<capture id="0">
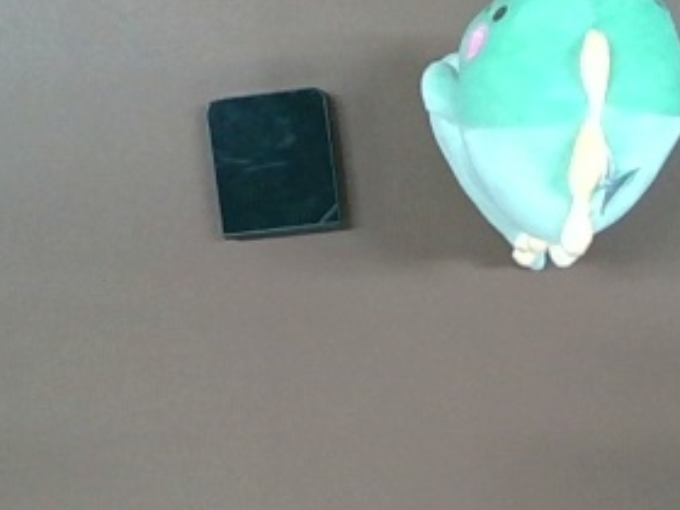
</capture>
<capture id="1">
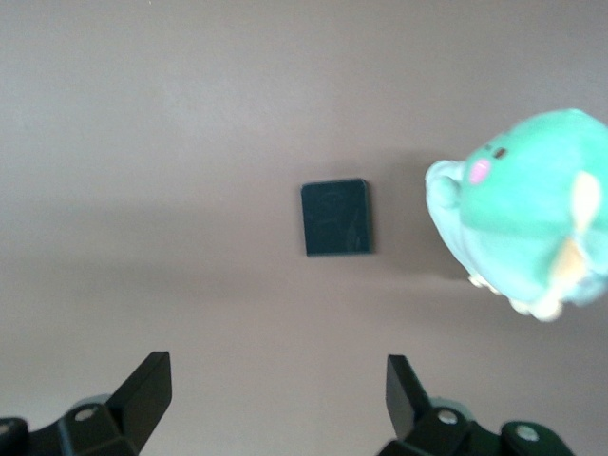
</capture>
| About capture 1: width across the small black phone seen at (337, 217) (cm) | 7.5 |
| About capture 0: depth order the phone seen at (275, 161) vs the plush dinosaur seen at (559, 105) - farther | phone |
